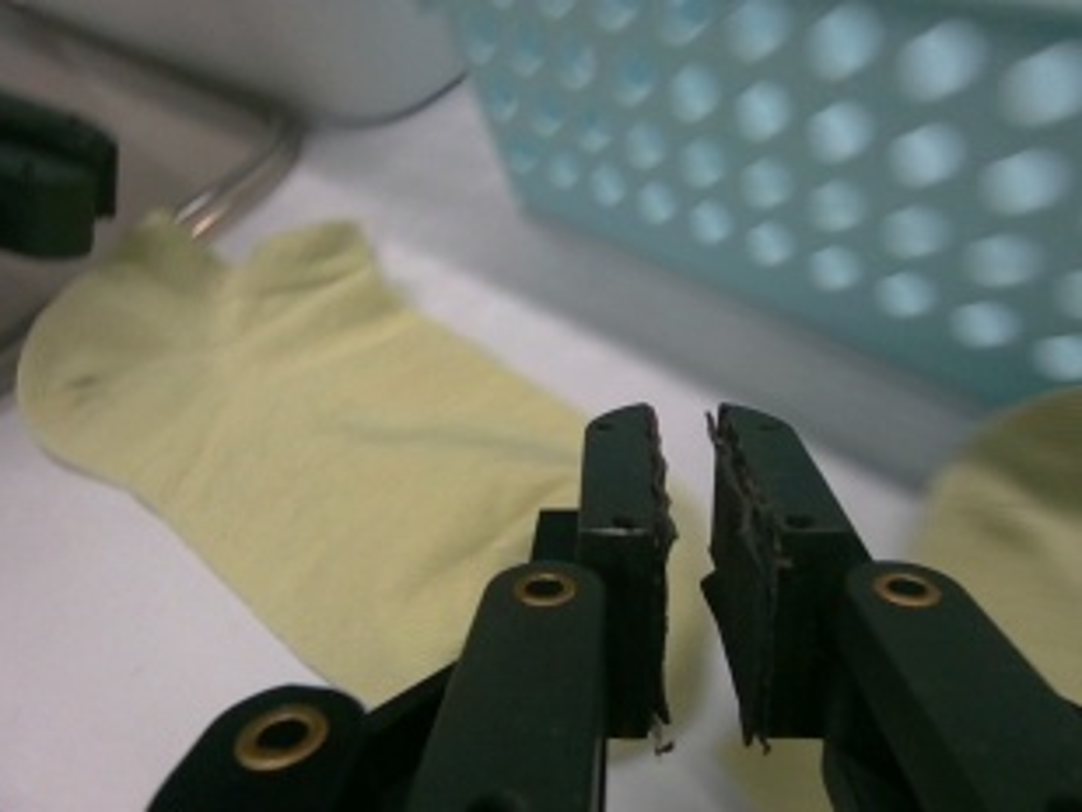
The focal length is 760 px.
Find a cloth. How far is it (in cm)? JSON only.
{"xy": [344, 453], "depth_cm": 16.4}
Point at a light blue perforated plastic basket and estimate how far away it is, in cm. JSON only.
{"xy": [1034, 194], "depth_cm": 11.0}
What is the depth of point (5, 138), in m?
0.179
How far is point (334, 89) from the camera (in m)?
0.249
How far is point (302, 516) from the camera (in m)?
0.157
